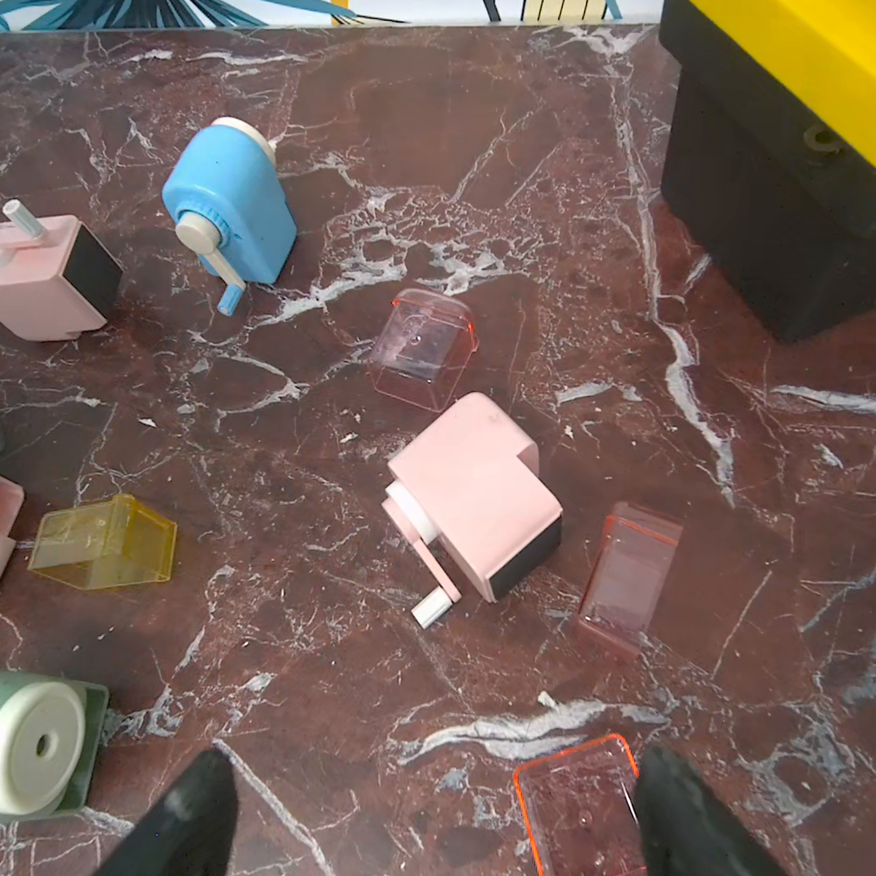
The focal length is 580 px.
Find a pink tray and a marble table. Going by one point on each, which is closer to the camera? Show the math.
Pink tray: pixel (632, 577), depth ≈ 25.4 cm
Marble table: pixel (871, 471), depth ≈ 30.7 cm
Depths: 25.4 < 30.7
Closer to the camera: pink tray
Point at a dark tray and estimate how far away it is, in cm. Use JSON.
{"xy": [774, 212], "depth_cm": 29.8}
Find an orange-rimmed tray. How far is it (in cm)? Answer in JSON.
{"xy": [585, 840], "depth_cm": 25.9}
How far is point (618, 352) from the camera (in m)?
0.361
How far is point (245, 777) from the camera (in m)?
0.292
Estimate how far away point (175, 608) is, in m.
0.336
